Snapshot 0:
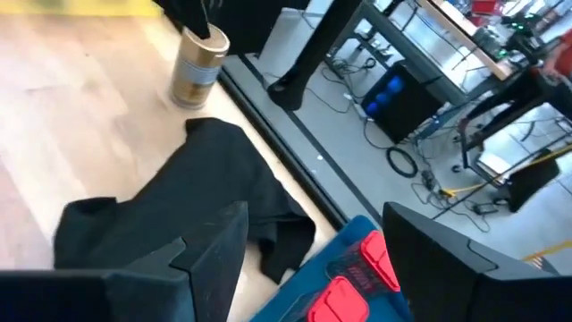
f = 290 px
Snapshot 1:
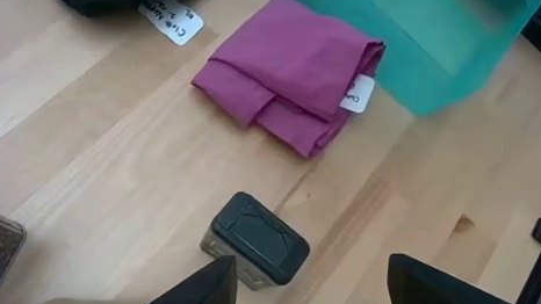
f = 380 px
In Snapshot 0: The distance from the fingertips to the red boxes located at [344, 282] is 9 inches.
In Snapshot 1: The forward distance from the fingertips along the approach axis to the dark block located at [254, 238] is 4 inches.
